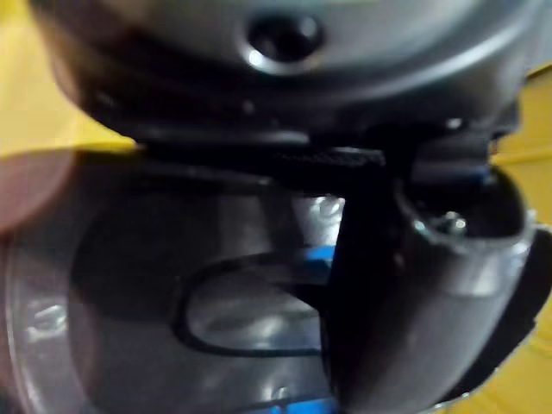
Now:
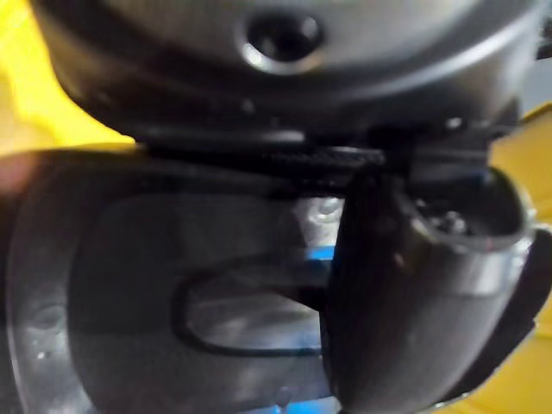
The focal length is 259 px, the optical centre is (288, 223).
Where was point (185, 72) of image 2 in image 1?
on the gripper
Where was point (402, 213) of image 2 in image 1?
on the gripper
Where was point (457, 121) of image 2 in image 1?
on the gripper
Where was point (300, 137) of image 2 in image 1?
on the gripper
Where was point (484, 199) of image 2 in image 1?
on the gripper
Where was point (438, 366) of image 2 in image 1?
on the gripper
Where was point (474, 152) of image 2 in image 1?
on the gripper
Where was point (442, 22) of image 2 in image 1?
on the gripper
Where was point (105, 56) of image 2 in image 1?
on the gripper
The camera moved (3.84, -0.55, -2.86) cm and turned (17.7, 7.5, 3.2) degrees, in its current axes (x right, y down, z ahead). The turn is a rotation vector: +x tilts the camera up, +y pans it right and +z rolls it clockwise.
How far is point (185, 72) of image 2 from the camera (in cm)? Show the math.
In image 1: it moves with the camera, so can't triangulate
Depth by eye ≈ 4.3 cm
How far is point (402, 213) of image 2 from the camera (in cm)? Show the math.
In image 1: it moves with the camera, so can't triangulate
Depth by eye ≈ 4.8 cm
